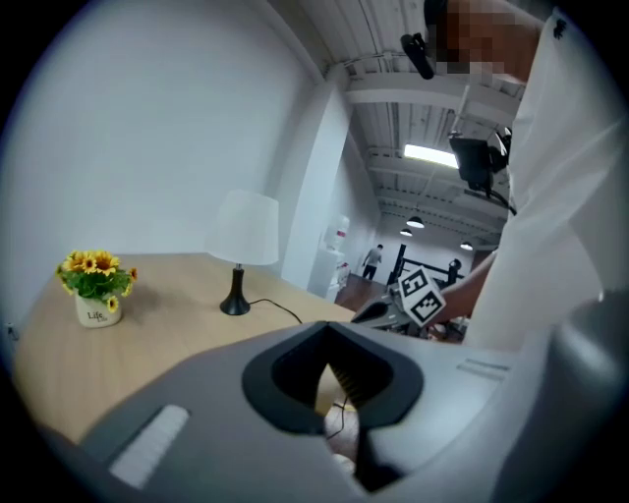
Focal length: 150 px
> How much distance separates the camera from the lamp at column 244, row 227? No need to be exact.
Around 32 centimetres.
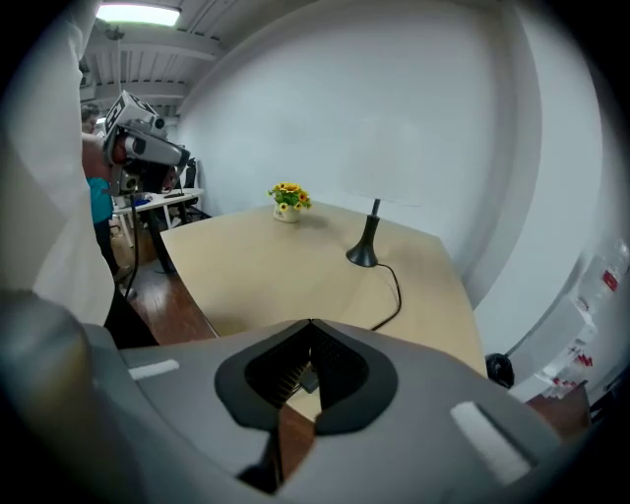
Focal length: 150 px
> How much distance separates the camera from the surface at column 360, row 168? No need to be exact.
Around 27 centimetres.
